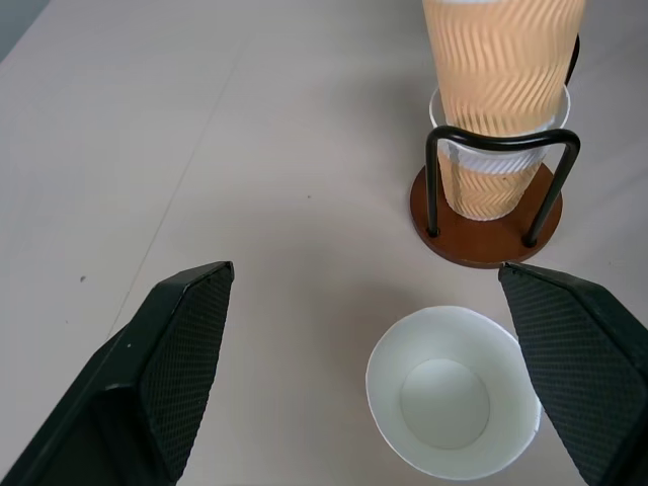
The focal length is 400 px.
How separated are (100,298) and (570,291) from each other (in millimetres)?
358

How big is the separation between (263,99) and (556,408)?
1.251 feet

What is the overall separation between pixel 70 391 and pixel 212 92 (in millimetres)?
416

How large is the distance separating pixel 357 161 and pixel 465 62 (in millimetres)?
169

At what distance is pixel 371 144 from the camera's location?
0.344 m

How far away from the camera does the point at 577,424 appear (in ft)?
0.239

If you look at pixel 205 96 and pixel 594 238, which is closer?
pixel 594 238

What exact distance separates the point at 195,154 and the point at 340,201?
6.34 inches

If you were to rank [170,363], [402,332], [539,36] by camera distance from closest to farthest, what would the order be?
[170,363] → [539,36] → [402,332]

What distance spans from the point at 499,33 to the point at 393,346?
15.4 cm

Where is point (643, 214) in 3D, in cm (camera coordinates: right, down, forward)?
(21.7, -2.1, 26.7)

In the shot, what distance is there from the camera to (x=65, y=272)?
362mm

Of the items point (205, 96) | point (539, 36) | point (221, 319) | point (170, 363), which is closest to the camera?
point (170, 363)

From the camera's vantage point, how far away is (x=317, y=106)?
378 millimetres

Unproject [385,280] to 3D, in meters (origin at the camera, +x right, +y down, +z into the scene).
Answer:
(0.044, 0.026, 0.289)

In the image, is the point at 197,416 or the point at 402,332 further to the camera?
the point at 402,332

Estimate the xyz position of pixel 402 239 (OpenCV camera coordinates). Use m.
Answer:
(0.059, -0.004, 0.301)

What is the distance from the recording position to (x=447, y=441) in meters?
0.235

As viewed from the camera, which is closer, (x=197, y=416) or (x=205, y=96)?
(x=197, y=416)

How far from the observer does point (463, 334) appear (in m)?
0.215

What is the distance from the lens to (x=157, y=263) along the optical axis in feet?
1.120

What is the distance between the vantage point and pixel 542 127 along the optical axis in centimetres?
19.8

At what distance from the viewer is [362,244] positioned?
0.306 metres
